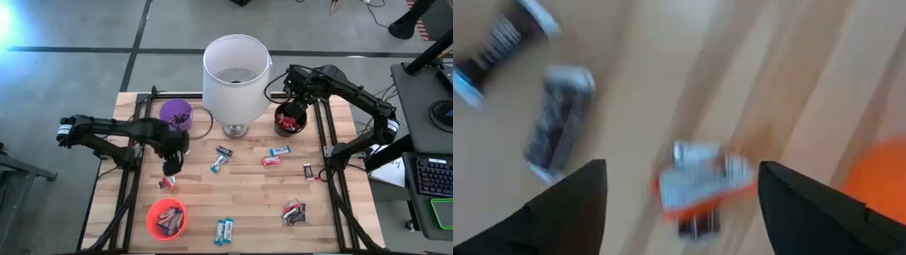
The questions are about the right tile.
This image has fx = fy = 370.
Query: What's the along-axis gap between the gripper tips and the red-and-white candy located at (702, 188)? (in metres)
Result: Something like 0.12 metres.
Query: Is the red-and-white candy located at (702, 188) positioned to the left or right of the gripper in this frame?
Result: The red-and-white candy located at (702, 188)? right.
